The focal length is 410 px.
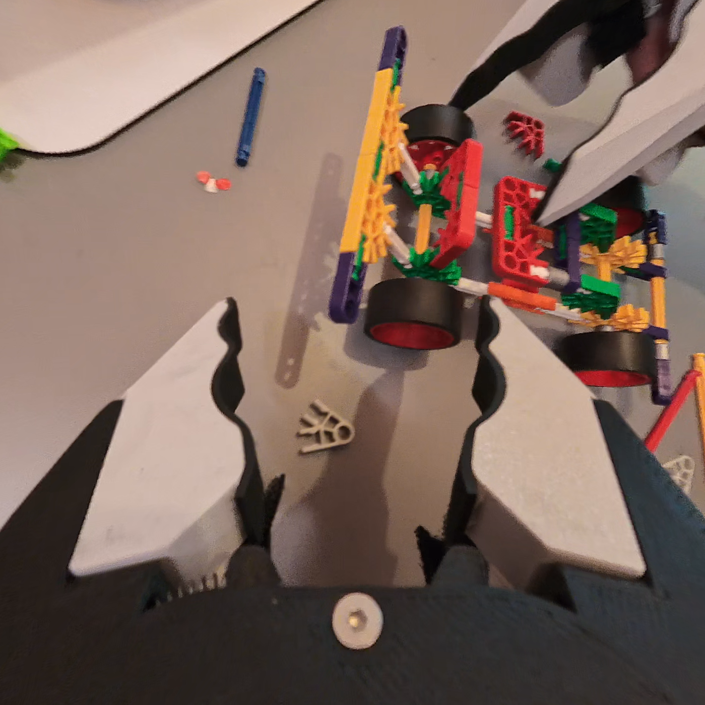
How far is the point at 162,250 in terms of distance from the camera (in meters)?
0.179

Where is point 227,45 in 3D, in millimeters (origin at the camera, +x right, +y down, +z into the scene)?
(-63, -157, 201)

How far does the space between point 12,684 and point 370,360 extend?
0.158 metres

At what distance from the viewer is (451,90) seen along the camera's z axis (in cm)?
24.0

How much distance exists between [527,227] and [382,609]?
0.166m

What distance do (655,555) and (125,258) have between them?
19.5 centimetres

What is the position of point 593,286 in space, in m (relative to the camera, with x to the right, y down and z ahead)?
(0.107, -0.030, 0.175)

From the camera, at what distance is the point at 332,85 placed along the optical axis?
0.716ft

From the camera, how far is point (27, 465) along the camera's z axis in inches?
6.02

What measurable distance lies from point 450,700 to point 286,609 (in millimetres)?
21

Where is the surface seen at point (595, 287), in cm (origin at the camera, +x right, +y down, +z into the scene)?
(10.8, -2.9, 17.5)

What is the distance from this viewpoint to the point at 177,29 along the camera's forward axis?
0.195 meters

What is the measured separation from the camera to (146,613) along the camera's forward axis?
0.052 meters

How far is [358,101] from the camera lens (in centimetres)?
22.1

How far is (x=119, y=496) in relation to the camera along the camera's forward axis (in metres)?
0.070

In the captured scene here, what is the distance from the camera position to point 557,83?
20.4cm
